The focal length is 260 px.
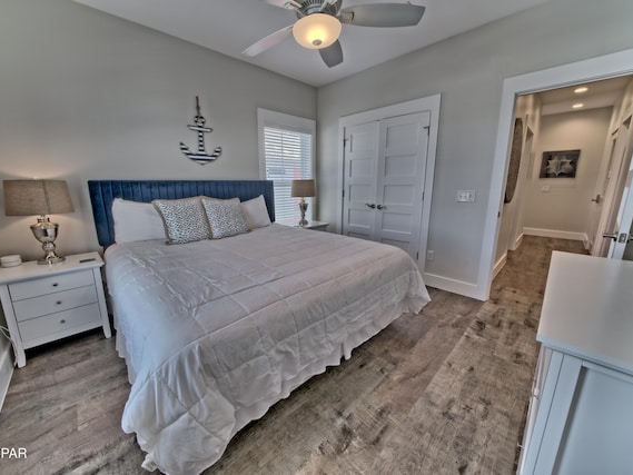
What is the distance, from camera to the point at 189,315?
1073 millimetres

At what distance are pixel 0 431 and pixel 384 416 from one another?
206cm

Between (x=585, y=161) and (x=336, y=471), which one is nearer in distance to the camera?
(x=336, y=471)

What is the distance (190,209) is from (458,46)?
10.4 feet

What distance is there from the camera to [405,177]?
329 centimetres

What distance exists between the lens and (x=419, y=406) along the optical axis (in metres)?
1.53

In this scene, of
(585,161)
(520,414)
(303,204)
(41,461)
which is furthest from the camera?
(585,161)

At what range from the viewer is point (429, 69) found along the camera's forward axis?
293cm

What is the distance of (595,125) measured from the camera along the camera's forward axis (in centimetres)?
511

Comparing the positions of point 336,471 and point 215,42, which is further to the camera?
point 215,42

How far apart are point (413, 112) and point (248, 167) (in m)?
2.13

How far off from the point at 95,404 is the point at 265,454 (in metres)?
1.09

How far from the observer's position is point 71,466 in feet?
3.69

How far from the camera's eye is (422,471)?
1200 millimetres

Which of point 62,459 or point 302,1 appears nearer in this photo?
point 62,459

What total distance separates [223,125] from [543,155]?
6525mm

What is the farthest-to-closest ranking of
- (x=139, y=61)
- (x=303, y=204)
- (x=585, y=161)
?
(x=585, y=161)
(x=303, y=204)
(x=139, y=61)

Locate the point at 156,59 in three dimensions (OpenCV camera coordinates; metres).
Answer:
(-1.60, -1.76, 2.46)

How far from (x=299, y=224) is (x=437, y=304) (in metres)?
1.98

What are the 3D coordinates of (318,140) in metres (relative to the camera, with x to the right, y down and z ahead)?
(0.02, -1.58, 4.19)

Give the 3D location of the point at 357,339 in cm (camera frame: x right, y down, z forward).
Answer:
(28, 72, 182)

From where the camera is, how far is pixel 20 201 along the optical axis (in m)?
1.70

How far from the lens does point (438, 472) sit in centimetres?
120
